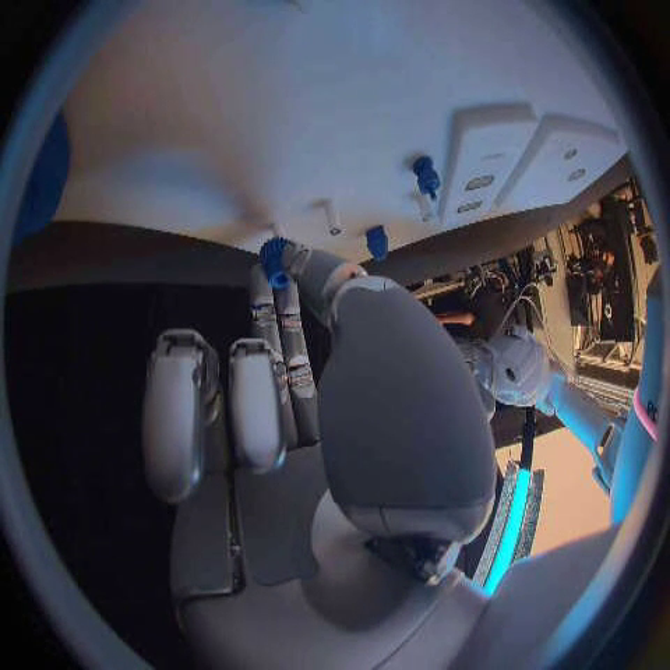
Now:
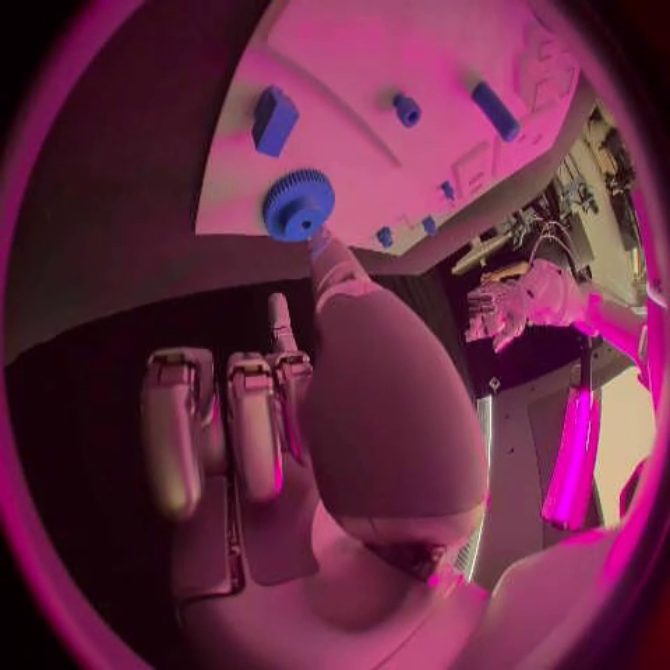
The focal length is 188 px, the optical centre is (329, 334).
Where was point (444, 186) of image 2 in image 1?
[422, 167]
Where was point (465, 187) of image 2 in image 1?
[455, 191]
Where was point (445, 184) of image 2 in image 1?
[426, 164]
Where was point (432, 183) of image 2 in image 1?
[395, 142]
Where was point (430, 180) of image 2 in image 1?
[392, 130]
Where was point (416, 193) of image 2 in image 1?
[353, 152]
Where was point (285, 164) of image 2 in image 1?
out of view
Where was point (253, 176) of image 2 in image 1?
out of view
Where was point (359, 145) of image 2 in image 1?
out of view
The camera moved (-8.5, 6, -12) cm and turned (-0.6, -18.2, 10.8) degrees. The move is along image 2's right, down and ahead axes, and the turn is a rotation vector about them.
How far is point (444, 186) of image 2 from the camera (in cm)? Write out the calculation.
Match in image 1: (422, 167)
Lens distortion: too large to triangulate
Depth ≈ 18.8 cm
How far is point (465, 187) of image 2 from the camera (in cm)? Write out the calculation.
Match in image 1: (455, 191)
Lens distortion: too large to triangulate
Depth ≈ 19.5 cm
